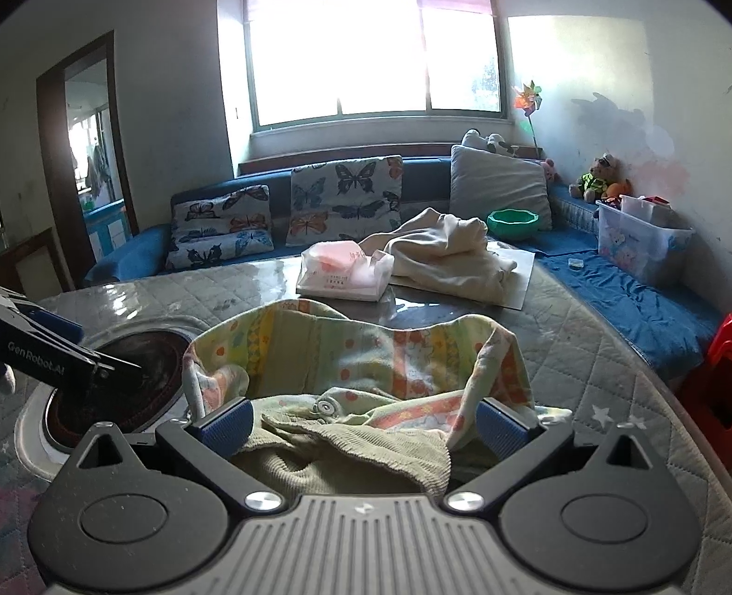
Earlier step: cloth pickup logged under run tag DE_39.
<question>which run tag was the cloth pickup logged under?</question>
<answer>DE_39</answer>
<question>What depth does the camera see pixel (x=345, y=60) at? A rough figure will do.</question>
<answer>227 centimeters</answer>
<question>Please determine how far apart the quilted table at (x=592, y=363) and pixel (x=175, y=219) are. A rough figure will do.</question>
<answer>208 centimeters</answer>
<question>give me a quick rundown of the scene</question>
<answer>A gripper is over a table with a grey quilted cover, with patterned and beige fabric bunched up right in front of it. Behind that are a white and pink package and another beige cloth, then a blue sofa with cushions under a bright window. Part of another robot arm shows on the left.</answer>
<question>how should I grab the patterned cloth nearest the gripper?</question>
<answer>pinch a raised fold, lift gently</answer>
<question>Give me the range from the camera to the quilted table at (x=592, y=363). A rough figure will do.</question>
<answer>29 centimeters</answer>
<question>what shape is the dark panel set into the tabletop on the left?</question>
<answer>round</answer>
